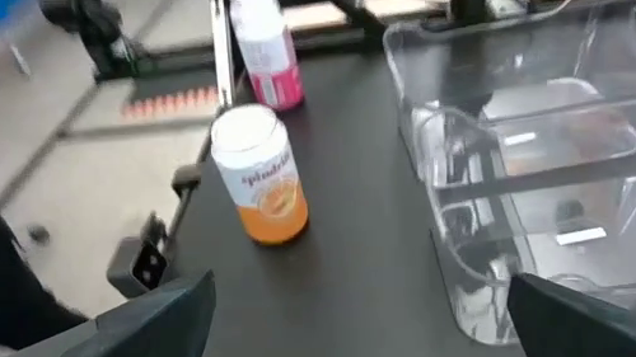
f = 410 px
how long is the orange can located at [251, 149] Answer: 132 millimeters
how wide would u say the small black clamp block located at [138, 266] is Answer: 51 millimeters
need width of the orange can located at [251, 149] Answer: 62 millimeters
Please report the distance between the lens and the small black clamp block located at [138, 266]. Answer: 370 millimeters
